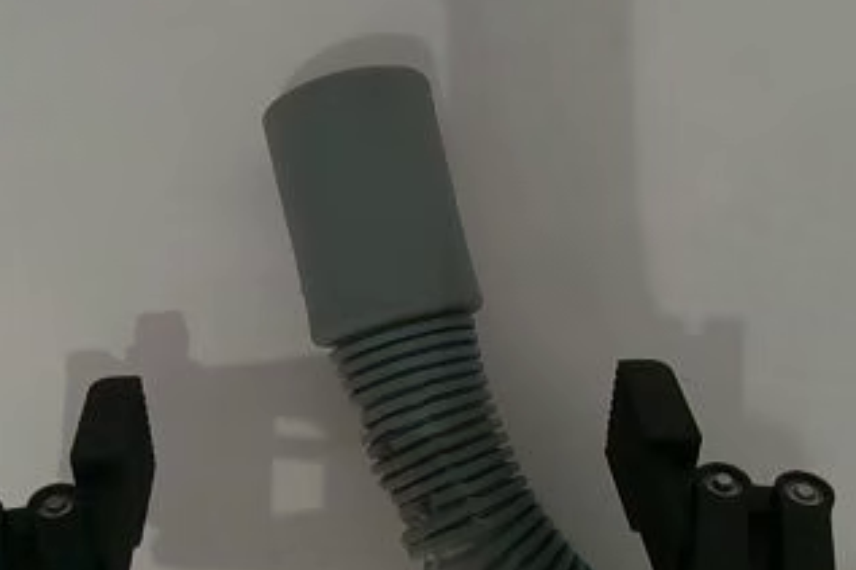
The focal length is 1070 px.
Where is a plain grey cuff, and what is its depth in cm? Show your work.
Pixel: (365, 212)
Edges: (337, 71), (397, 323)
Span in the image = √((397 − 337)² + (323 − 71)²) = 259 px
True span ≈ 3.7 cm
Distance = focal length × true span / span in the image = 1070 × 3.7 / 259 = 15.3 cm
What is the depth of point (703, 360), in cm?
16.0
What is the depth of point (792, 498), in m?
0.14
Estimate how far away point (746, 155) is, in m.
0.16
